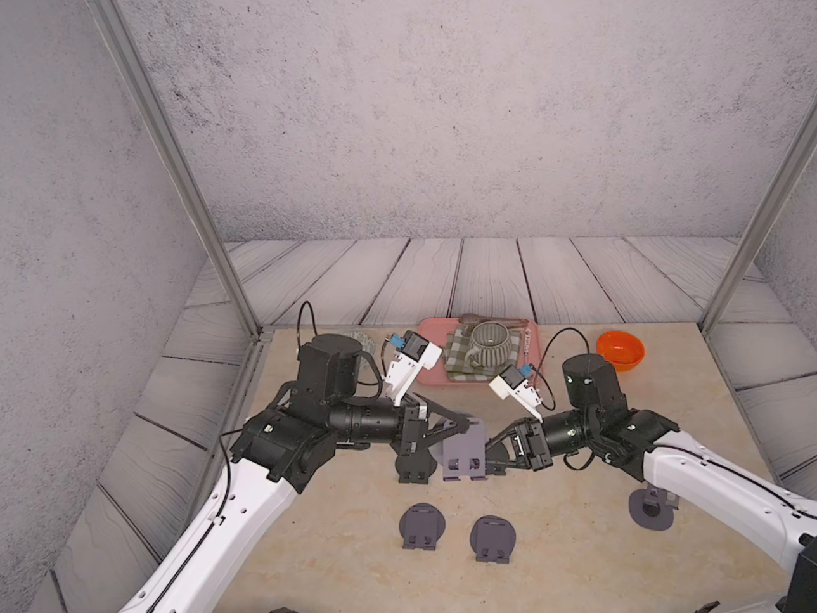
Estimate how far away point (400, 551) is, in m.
0.862
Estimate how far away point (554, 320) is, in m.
1.269
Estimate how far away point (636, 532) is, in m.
0.905
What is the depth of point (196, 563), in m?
0.416
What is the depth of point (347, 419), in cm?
55.5
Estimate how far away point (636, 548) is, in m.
0.881
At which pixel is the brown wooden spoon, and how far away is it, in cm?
(471, 318), 124.0 cm
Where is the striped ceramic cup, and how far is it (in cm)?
(491, 349), 108.1 cm
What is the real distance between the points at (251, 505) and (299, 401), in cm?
12.2
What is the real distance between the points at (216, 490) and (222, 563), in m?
0.068
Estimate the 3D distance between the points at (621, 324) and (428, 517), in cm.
72.7
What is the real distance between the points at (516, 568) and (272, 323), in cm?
86.8
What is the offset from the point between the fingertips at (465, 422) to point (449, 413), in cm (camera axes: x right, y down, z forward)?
-2.2, -1.4, -1.8
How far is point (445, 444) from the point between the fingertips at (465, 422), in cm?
3.9
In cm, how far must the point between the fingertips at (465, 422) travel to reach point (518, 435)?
8.2
